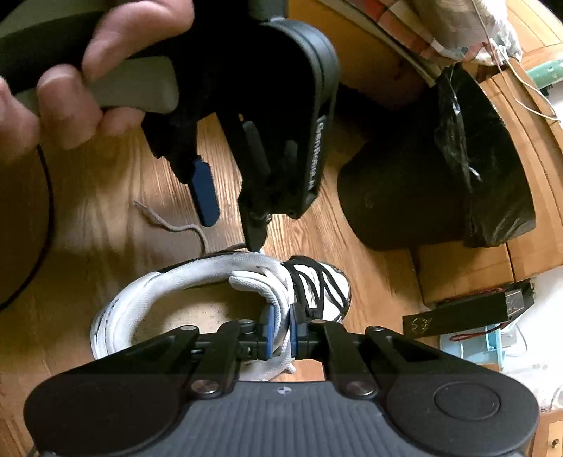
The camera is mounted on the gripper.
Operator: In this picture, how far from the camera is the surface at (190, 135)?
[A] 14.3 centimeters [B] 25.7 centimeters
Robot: [A] 14.3 centimeters
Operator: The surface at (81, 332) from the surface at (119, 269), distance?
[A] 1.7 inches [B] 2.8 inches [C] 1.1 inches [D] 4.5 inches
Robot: [B] 2.8 inches
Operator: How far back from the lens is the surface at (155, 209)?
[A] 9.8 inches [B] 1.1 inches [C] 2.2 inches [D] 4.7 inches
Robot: [A] 9.8 inches
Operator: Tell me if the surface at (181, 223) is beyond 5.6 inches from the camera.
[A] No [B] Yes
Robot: [B] Yes
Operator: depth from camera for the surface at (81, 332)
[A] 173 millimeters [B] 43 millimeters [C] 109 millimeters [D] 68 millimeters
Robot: [A] 173 millimeters
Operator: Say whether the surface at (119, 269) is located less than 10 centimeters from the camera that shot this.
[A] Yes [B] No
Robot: [B] No
